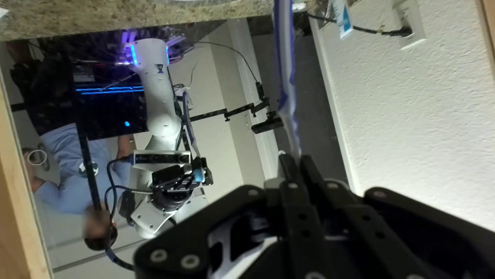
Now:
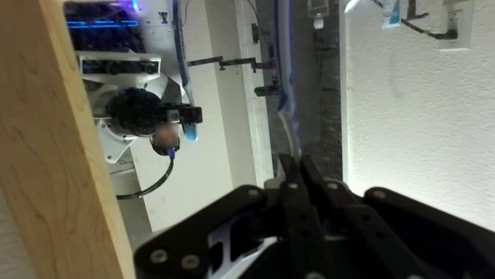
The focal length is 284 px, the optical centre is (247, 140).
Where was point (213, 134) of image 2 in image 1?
hidden
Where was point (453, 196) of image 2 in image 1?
[463, 194]
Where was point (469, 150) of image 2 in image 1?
[461, 138]
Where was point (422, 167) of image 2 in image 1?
[423, 171]
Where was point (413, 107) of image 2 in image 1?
[397, 111]
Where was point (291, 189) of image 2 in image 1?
on the gripper
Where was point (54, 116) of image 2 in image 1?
out of view
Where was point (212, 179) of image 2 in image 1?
hidden
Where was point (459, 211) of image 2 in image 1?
[475, 211]
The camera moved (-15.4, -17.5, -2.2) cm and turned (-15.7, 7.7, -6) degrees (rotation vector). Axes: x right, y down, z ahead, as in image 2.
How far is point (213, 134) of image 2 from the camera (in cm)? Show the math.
Same point in image 1: hidden, so can't triangulate
Estimated depth ≈ 265.5 cm
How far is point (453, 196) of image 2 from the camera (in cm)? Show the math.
Same point in image 1: (463, 194)
Lens distortion: small
Without the rotation = (463, 194) rotated by (15.7, -7.7, 6) degrees = (402, 132)
Shift in y = 132 − 196 = -64 px
Pixels from centre = 132 − 140 = -8 px
Depth = (focal length × move down − pixels from centre × move ahead) ÷ shift = (284 × (-17.5) − (-8) × (-2.2)) ÷ (-64) = (-4970 − 17.6) ÷ (-64) = -4987.6 ÷ (-64) = 77.9 cm
